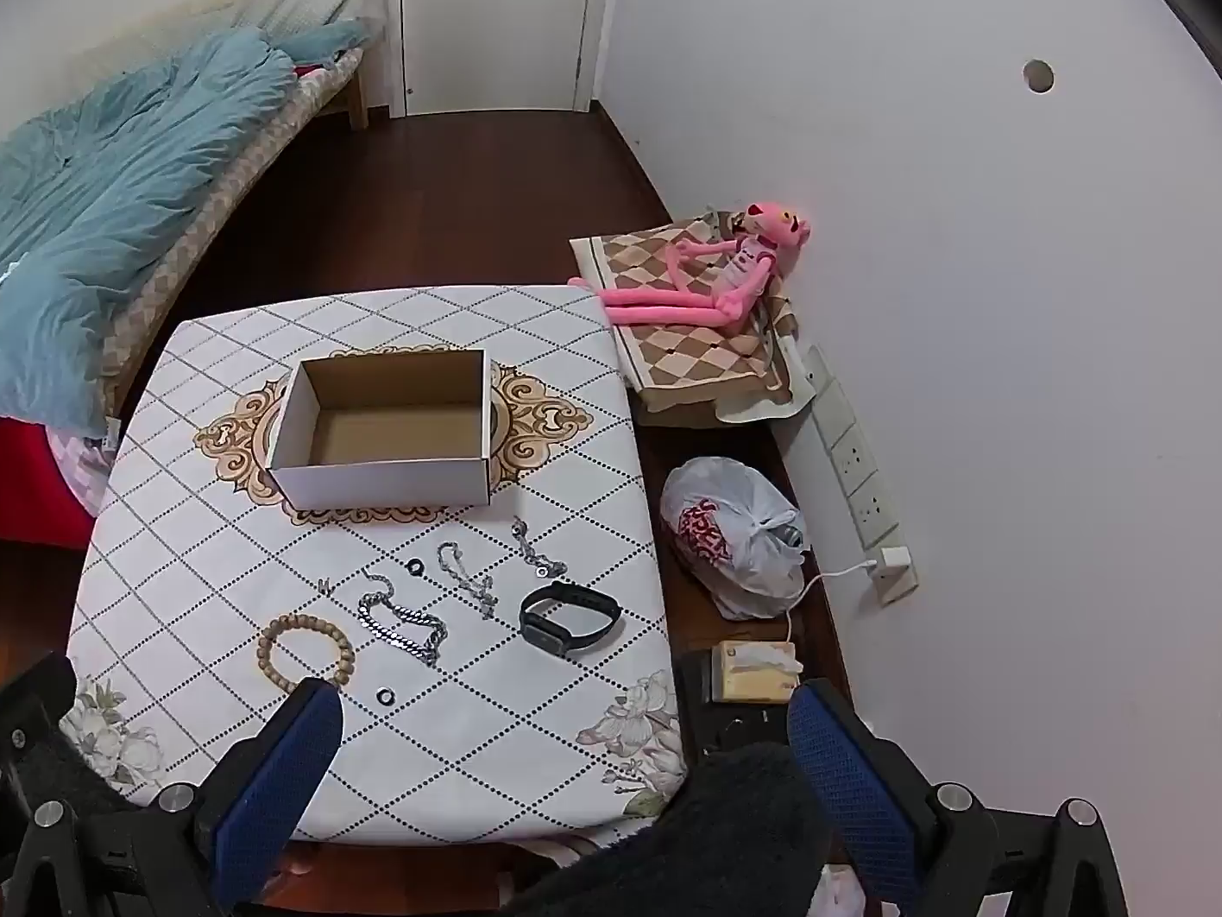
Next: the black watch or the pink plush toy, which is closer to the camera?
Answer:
Pretty sure it's the black watch.
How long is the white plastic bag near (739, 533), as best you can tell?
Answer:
I'd guess 311 millimeters.
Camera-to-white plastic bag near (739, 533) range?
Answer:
It's roughly 767 millimeters from the lens.
